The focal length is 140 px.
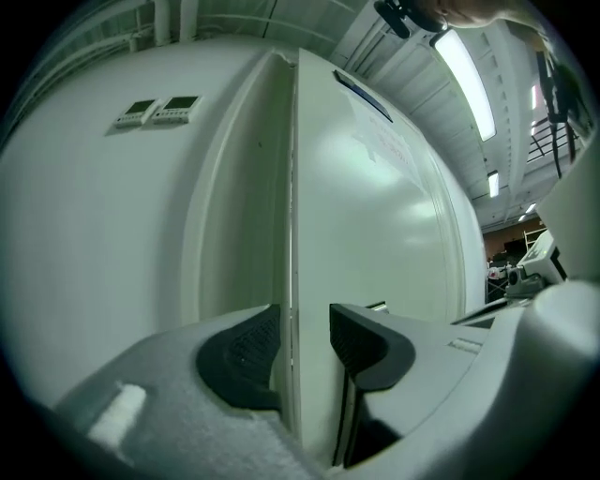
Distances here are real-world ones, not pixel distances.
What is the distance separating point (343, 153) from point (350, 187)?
0.062m

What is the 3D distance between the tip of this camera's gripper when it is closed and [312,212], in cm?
8.9

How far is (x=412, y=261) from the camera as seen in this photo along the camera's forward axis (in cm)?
19.3

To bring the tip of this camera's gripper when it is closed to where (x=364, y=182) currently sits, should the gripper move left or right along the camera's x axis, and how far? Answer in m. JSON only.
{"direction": "right", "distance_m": 0.090}

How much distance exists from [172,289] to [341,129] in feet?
1.121

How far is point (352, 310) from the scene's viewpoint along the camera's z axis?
81 mm

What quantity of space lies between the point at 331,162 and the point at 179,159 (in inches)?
8.49

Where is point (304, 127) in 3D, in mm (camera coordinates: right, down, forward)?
(5, -156, 171)

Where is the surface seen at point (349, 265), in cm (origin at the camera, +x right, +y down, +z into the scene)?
(5.3, 3.0, 14.9)

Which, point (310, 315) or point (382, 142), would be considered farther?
point (382, 142)

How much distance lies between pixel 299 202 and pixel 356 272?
9.7cm

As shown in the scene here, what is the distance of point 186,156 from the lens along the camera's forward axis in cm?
15.3

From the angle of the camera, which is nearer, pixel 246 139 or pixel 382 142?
pixel 246 139

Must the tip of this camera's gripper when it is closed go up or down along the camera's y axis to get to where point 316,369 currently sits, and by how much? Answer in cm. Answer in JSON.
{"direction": "down", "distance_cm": 8.2}

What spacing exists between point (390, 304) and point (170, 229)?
0.282m

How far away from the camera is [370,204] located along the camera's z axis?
0.643ft

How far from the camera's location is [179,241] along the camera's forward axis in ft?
0.434

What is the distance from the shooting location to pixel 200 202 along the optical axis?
0.149m

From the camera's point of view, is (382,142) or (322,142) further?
(382,142)

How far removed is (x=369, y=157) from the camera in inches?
9.04

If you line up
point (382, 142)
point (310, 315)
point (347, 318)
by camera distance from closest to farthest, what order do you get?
1. point (347, 318)
2. point (310, 315)
3. point (382, 142)

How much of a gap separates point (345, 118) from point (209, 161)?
0.266 meters

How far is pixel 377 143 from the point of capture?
0.265m

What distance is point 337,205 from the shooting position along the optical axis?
0.164 m

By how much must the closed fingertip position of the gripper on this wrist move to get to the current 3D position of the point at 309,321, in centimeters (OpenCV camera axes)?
(0.1, 2.6, 1.4)

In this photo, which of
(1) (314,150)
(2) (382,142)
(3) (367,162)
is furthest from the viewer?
(2) (382,142)

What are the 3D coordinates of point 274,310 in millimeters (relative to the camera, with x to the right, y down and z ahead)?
(-18, 48, 87)
